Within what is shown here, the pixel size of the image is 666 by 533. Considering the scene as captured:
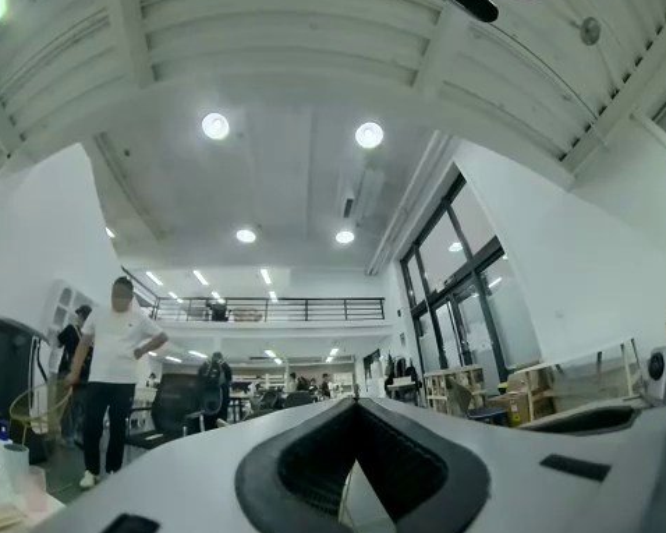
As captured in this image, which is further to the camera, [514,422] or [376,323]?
[376,323]

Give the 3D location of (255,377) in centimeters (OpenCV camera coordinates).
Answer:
(-250.9, 342.2, 592.6)

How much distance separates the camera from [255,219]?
579.7cm

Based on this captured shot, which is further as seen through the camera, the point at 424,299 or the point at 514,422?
the point at 424,299

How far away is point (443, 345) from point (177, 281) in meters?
8.16

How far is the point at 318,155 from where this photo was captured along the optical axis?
440.8cm

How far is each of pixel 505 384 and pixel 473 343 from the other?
127.5cm

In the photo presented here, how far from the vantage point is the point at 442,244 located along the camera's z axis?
14.613 ft

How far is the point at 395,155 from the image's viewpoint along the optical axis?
4.31m

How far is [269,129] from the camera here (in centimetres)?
388.0

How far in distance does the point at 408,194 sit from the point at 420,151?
3.291 ft

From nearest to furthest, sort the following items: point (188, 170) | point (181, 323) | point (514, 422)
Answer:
1. point (514, 422)
2. point (188, 170)
3. point (181, 323)

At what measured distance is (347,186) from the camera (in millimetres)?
4678

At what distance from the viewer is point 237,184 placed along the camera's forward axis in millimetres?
4864

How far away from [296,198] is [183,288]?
4.76 meters

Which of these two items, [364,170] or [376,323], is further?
[376,323]

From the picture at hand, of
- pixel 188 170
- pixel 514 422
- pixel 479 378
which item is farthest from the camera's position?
pixel 188 170

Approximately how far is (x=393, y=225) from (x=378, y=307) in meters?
2.71

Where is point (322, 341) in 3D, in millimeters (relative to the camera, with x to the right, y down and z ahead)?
(-340, 2236, 6067)

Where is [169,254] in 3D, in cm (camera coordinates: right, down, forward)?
(-556.7, -53.3, 634.8)

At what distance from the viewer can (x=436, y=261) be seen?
4663 mm

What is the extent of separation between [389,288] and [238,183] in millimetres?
5143

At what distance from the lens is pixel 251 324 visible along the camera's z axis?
5.46 metres
